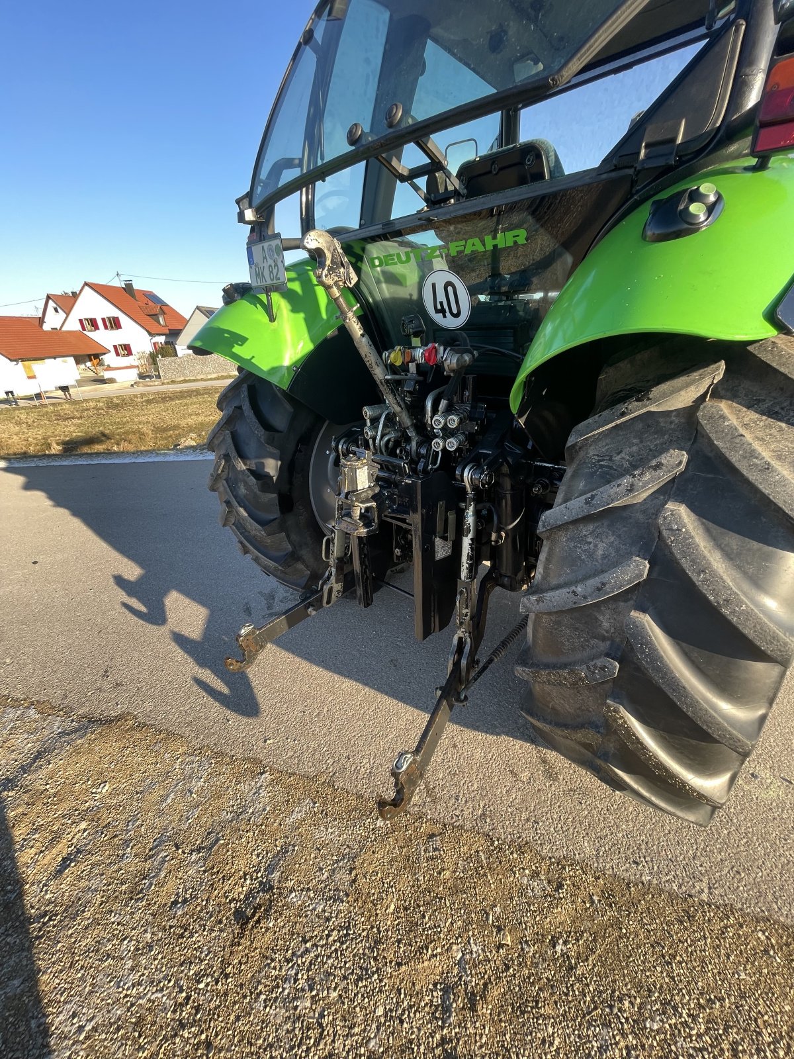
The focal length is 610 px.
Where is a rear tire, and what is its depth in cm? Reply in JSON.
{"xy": [268, 478], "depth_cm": 336.2}
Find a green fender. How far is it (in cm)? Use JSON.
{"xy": [274, 337], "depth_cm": 308.3}
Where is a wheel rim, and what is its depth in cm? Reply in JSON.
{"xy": [324, 476], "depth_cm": 367.0}
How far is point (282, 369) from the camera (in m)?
3.058
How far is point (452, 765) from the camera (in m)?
2.893
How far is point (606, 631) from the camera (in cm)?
198.5
